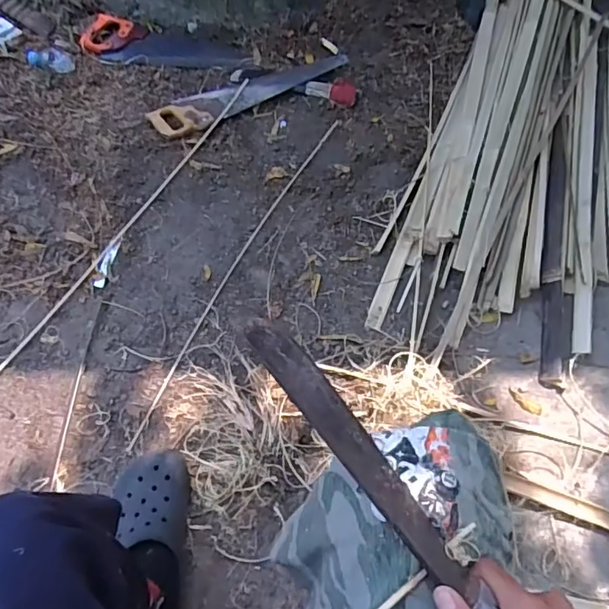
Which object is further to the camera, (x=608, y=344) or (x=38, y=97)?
(x=38, y=97)

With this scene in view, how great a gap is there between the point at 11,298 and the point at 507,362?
39.16 inches

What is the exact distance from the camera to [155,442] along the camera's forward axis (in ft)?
2.981

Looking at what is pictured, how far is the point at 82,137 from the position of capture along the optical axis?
4.231 feet

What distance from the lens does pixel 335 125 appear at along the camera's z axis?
1308 millimetres

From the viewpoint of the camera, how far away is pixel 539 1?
1359 mm

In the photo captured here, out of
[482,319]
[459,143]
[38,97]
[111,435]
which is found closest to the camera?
[111,435]

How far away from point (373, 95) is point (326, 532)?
116.6cm

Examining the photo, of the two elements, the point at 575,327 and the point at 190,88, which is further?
the point at 190,88

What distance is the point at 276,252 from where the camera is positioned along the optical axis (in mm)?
1128

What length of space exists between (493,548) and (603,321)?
2.483ft

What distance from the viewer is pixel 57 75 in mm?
1381

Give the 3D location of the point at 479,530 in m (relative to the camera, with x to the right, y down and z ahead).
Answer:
(0.139, 0.180, 0.418)

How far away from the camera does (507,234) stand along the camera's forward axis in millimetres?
1091

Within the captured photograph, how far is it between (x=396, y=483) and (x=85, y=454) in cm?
68.3

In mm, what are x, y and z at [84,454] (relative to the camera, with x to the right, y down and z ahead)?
(-379, 258, 906)

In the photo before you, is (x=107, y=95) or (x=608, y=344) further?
(x=107, y=95)

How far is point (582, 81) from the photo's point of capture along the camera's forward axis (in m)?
1.293

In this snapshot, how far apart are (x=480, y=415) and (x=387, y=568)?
571 millimetres

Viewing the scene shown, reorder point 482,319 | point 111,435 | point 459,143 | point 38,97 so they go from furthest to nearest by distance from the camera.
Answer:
1. point 38,97
2. point 459,143
3. point 482,319
4. point 111,435

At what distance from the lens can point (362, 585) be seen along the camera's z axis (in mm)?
423

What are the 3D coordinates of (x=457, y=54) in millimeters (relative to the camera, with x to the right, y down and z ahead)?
(394, -641, 1351)

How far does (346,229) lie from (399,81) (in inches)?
18.69
